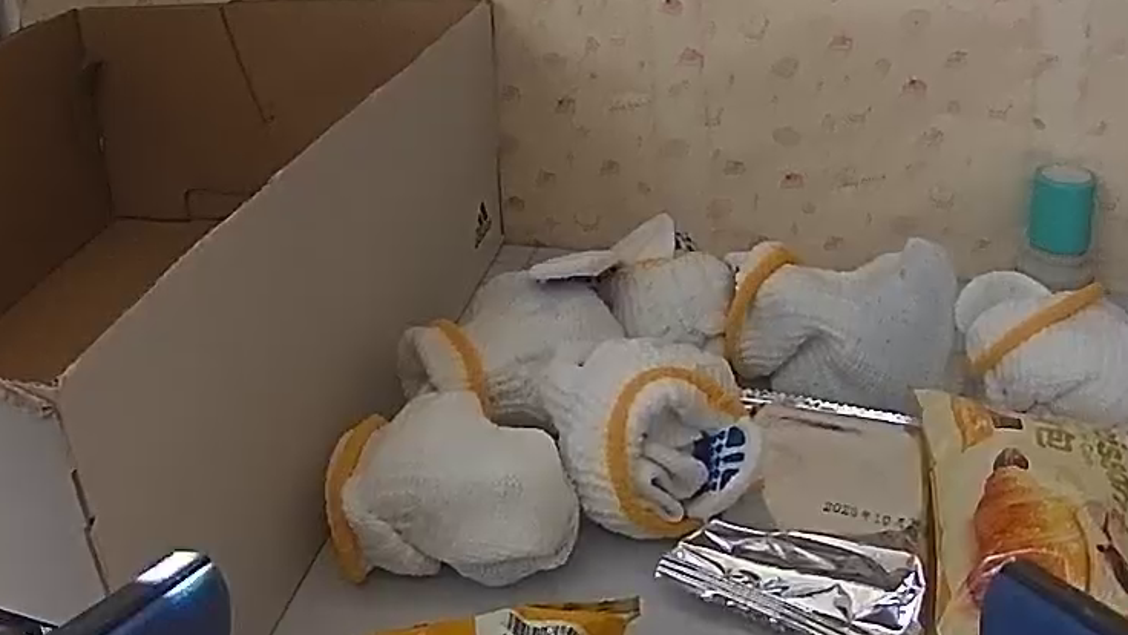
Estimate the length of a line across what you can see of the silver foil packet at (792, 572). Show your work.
Physical size: about 2.8 cm
Opposite edges: (784, 632), (798, 532)
Size in pixels = sqrt((798 - 784)^2 + (632 - 532)^2) = 101 px
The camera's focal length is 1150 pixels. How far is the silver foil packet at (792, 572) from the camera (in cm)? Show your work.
Distance = focal length * physical size / size in pixels = 1150 * 2.8 / 101 = 31.9 cm
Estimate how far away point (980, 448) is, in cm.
30.8
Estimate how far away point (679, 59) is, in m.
0.473
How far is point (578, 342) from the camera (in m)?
0.367
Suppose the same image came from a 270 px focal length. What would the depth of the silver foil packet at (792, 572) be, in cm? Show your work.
Distance = focal length * physical size / size in pixels = 270 * 2.8 / 101 = 7.5 cm
